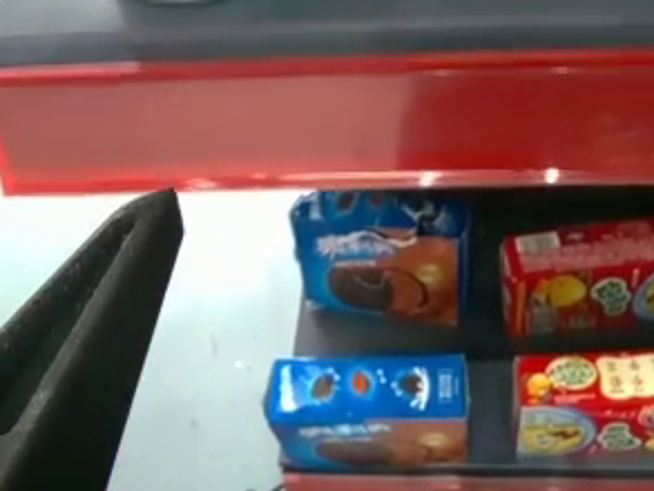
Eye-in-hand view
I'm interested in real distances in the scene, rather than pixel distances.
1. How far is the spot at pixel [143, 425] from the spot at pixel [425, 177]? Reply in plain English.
They're about 42.8 in apart.
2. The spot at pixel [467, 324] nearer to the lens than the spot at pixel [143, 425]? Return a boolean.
true
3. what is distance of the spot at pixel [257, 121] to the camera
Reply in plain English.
Around 8.8 in.
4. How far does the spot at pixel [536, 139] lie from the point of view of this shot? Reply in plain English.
Around 8.4 in.
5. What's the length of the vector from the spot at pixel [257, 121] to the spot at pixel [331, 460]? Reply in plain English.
Approximately 14.2 in.
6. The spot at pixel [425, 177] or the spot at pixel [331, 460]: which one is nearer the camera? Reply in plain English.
The spot at pixel [425, 177], by the look of it.
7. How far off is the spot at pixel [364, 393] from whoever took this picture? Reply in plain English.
That's 19.3 in.
